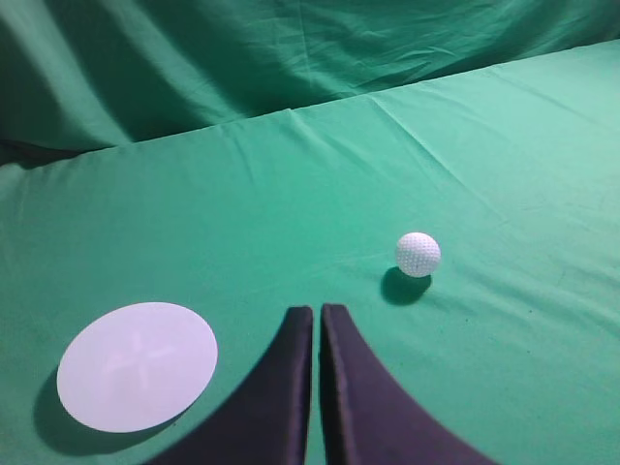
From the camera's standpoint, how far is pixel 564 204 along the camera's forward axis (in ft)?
1.639

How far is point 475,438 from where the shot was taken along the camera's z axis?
31.6 centimetres

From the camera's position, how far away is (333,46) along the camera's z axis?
0.762 m

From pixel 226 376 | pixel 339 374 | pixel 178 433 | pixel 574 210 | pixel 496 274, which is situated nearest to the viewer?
pixel 339 374

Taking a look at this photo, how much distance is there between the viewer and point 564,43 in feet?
2.814

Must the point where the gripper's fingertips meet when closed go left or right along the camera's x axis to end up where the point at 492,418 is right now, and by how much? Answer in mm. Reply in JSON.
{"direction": "right", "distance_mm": 121}

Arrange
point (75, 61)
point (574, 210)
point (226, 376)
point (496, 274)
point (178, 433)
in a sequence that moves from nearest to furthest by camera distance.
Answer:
point (178, 433), point (226, 376), point (496, 274), point (574, 210), point (75, 61)

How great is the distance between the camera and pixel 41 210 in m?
0.583

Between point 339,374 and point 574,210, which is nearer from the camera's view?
point 339,374

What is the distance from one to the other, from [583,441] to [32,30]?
710 millimetres

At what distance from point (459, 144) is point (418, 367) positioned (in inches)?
13.75

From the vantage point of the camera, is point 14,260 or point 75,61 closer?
point 14,260

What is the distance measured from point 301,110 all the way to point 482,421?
0.537 m

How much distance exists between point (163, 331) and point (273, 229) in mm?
162

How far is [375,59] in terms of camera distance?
795 mm

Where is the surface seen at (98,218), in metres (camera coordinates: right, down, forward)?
(-0.247, 0.002, 0.559)

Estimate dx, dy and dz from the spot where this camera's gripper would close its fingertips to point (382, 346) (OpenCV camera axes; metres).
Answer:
(0.055, 0.071, 0.258)

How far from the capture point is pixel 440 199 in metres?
0.527

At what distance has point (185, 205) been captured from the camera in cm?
56.4

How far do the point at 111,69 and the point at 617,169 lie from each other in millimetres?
655

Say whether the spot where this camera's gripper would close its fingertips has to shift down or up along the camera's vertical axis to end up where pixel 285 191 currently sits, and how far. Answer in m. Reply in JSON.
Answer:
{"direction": "up", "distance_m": 0.062}

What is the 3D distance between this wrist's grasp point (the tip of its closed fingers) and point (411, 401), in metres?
0.047

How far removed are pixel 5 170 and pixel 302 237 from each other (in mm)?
447

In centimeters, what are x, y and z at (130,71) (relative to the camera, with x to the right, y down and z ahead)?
(-25.5, -20.6, 68.2)

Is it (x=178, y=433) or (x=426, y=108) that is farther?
(x=426, y=108)

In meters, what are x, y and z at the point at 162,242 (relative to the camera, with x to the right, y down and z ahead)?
(-0.158, 0.028, 0.512)

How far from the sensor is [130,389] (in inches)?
14.18
